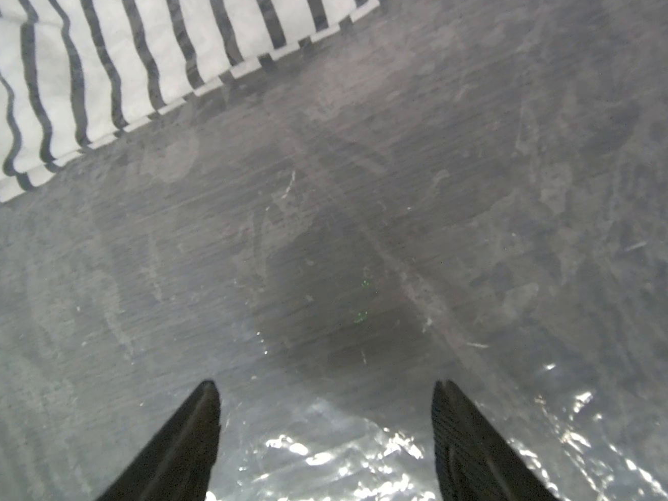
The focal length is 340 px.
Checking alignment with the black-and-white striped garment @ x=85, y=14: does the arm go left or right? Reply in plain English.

In the photo, the black-and-white striped garment @ x=85, y=14 is found to the left of the gripper.

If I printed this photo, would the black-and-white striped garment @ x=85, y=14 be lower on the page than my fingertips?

No.

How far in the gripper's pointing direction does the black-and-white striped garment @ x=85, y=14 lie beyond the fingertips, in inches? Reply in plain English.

Counting only the direction the gripper points, the black-and-white striped garment @ x=85, y=14 is ahead of the jaw tips by 4.5 in.

